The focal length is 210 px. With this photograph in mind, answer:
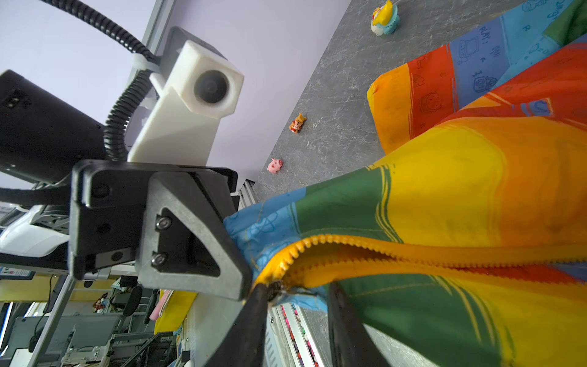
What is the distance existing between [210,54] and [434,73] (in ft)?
1.039

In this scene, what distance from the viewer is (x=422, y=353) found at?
0.079 meters

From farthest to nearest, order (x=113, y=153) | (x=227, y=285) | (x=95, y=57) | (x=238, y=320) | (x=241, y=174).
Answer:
(x=241, y=174), (x=95, y=57), (x=113, y=153), (x=227, y=285), (x=238, y=320)

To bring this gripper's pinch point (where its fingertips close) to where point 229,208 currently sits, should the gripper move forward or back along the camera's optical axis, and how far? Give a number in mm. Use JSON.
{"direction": "forward", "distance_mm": 31}

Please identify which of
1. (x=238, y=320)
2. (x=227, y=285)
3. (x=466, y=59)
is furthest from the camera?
(x=466, y=59)

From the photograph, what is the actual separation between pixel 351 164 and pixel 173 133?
316mm

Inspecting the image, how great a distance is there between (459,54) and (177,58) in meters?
0.347

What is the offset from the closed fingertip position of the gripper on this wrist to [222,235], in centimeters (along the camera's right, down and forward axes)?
(-3.4, -2.4, 0.5)

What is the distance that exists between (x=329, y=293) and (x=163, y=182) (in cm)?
9.6

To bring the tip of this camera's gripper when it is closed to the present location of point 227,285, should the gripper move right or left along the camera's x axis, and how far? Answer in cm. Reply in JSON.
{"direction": "left", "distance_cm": 3.0}

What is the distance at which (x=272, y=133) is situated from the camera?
2.208ft

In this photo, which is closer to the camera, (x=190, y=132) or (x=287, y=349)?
(x=190, y=132)

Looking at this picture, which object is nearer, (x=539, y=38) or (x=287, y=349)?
(x=539, y=38)

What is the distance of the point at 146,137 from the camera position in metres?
0.121

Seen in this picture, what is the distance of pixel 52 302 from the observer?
0.624 metres

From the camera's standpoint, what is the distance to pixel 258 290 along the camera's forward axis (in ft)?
0.276

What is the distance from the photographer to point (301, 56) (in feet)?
2.026

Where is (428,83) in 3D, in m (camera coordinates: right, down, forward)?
(0.193, -0.127, 0.297)

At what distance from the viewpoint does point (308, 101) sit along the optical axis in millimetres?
581

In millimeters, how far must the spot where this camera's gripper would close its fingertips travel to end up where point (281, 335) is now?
377

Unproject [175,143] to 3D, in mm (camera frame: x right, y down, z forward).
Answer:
(-76, -20, 131)

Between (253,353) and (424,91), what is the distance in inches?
13.84

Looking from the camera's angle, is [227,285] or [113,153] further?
[113,153]

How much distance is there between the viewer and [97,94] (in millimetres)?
484

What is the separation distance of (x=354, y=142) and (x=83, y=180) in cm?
37.5

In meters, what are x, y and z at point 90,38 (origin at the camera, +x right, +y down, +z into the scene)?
(-0.444, -0.281, 0.445)

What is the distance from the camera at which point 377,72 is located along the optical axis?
1.342ft
